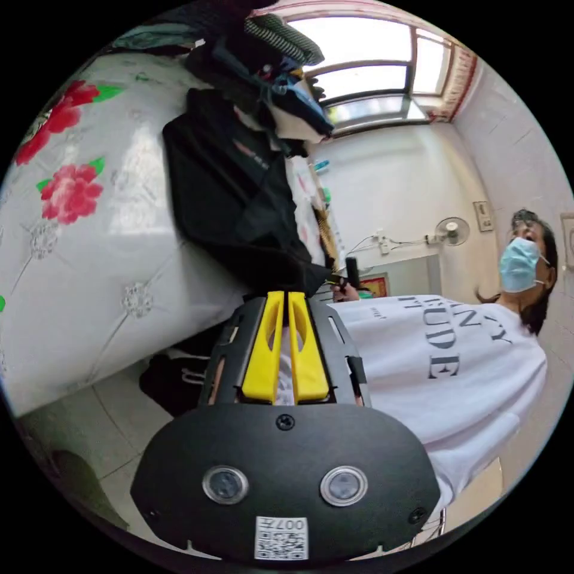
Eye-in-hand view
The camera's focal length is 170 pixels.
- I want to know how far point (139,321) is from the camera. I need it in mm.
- roughly 142 mm
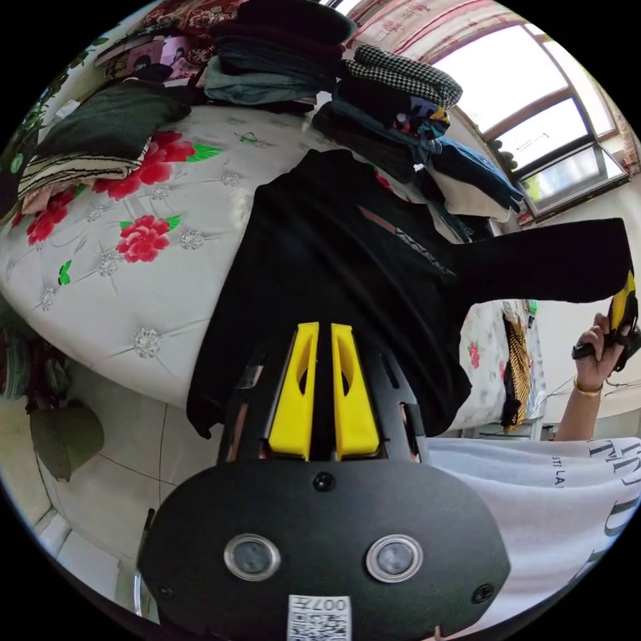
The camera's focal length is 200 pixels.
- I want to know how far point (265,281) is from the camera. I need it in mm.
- roughly 288 mm
